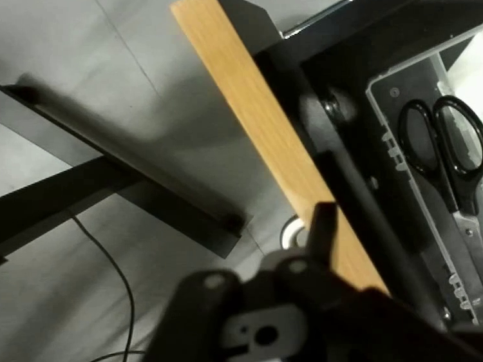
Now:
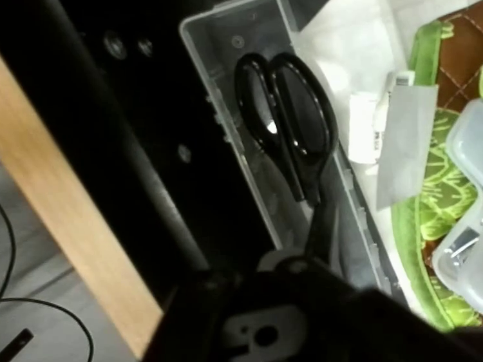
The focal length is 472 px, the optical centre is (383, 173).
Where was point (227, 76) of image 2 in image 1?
[395, 119]
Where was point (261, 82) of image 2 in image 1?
[424, 120]
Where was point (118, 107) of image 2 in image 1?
[347, 151]
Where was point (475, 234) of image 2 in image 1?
out of view
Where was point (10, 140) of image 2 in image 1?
[293, 180]
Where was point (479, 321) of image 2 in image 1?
out of view
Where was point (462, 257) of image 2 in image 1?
out of view
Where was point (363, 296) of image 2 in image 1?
on the gripper
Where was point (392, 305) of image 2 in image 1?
on the gripper
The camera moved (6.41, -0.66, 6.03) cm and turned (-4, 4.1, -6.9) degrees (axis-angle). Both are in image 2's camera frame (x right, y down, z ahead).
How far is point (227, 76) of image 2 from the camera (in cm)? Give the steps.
Same point in image 1: (395, 119)
Lens distortion: small
Without the rotation = (395, 119) rotated by (4, -4.1, 6.9) degrees = (370, 85)
Disparity in x = 370 − 227 = 143 px
Pixels from centre = 370 − 383 = -13 px
Depth = (focal length × move right − pixels from centre × move ahead) ÷ disparity = (472 × 6.41 − (-13) × 6.03) ÷ 143 = (3025.52 − (-78.39)) ÷ 143 = 3103.91 ÷ 143 = 21.7 cm
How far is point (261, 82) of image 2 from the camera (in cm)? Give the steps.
Same point in image 1: (424, 120)
Lens distortion: small
Without the rotation = (424, 120) rotated by (4, -4.1, 6.9) degrees = (399, 90)
Disparity in x = 399 − 261 = 138 px
Pixels from centre = 399 − 383 = 16 px
Depth = (focal length × move right − pixels from centre × move ahead) ÷ disparity = (472 × 6.41 − 16 × 6.03) ÷ 138 = (3025.52 − 96.48) ÷ 138 = 2929.04 ÷ 138 = 21.2 cm
